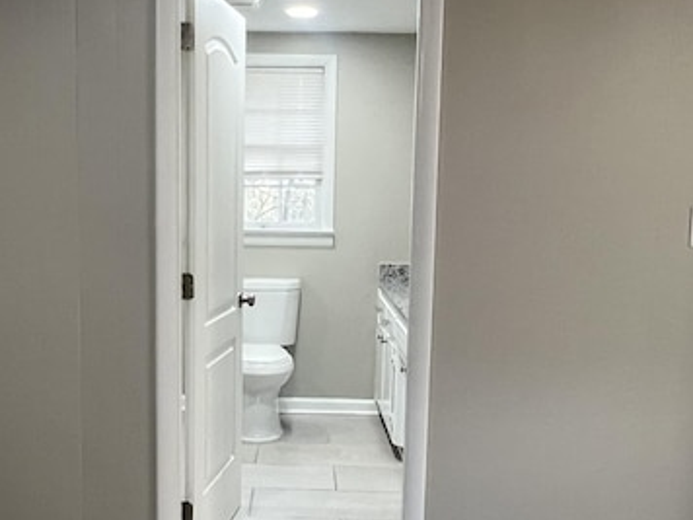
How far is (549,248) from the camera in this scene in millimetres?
2415

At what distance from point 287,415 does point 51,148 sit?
2.57 metres

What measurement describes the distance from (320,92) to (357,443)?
2022mm

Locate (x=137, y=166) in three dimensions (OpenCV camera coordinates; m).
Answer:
(-0.66, -0.29, 2.36)

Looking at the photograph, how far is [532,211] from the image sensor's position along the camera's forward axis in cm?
241

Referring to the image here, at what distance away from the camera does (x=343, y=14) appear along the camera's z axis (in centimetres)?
393

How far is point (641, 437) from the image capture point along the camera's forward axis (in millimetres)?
2472

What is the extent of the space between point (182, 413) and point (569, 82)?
163 cm

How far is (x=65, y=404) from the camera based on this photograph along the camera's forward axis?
2397 millimetres

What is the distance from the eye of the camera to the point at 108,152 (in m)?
2.35

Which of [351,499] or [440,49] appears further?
[351,499]

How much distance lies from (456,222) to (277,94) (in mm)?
2346

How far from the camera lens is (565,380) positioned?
245 centimetres

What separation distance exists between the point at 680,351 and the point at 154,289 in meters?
1.68

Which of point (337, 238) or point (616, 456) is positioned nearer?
point (616, 456)

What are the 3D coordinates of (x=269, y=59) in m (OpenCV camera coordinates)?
(-0.45, -1.16, 4.39)

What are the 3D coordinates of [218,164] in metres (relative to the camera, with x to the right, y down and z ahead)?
(-0.47, -0.35, 2.74)

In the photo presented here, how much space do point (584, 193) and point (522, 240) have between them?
0.24 meters

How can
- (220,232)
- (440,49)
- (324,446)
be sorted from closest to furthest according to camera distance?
1. (440,49)
2. (220,232)
3. (324,446)

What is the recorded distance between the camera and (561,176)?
2.40 metres

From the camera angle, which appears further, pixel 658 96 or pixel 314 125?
pixel 314 125

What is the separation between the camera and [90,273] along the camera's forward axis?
2371mm

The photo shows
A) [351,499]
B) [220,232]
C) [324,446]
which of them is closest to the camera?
[220,232]
